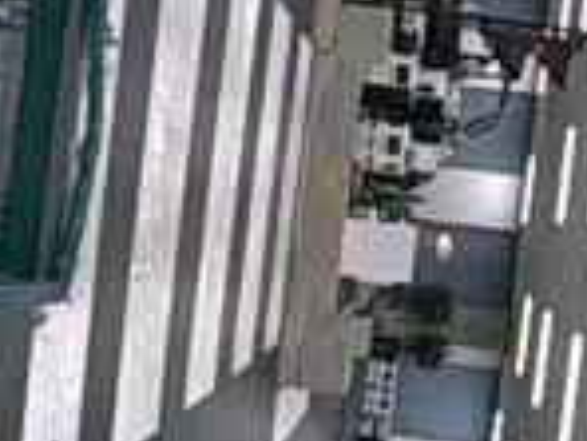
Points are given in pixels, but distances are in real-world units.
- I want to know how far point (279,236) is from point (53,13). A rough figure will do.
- approx. 5.6 meters
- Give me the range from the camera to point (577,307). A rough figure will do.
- approx. 8.9 meters
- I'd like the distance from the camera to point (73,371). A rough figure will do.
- approx. 2.8 meters
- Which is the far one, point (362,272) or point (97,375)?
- point (362,272)
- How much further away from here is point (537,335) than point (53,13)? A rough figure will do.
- approx. 10.9 meters
